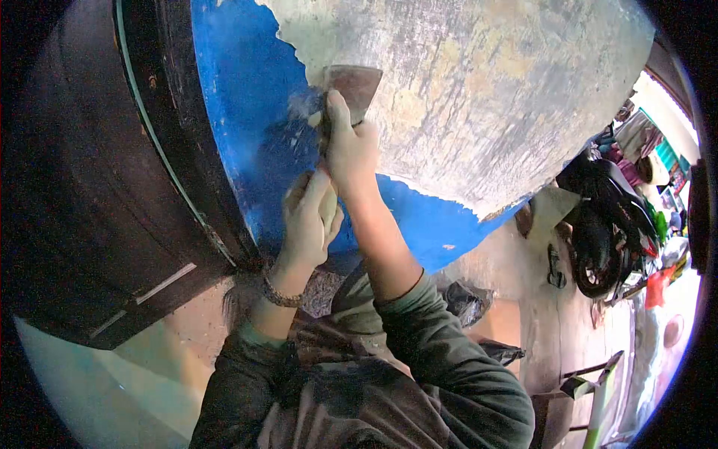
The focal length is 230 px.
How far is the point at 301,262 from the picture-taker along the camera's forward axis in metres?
0.254

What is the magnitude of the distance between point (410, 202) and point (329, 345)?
33.9 cm

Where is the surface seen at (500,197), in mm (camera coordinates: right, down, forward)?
(270, -35, 364)

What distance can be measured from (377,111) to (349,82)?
0.207ft

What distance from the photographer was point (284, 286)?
250 mm

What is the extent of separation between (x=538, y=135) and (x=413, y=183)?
8.94 inches

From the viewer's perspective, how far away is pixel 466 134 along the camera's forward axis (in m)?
0.279

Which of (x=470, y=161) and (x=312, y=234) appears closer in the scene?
(x=312, y=234)

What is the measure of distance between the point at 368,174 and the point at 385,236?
72 mm

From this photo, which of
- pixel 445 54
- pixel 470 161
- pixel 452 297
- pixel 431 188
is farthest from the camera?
pixel 452 297

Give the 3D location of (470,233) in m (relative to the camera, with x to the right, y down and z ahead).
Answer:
(0.271, 0.038, 0.487)

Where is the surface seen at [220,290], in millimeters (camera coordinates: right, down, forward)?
(-475, 261, 693)

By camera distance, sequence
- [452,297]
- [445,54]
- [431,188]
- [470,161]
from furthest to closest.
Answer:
1. [452,297]
2. [431,188]
3. [470,161]
4. [445,54]

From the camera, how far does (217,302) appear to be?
2.241 ft

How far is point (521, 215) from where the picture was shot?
1.091 m

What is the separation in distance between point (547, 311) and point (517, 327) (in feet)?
1.053

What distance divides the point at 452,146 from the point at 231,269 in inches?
29.21

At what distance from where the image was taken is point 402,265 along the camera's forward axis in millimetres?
278

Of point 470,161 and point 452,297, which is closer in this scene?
point 470,161

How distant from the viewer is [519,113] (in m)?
0.225

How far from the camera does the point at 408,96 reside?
0.253 metres

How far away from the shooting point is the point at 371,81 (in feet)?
0.742
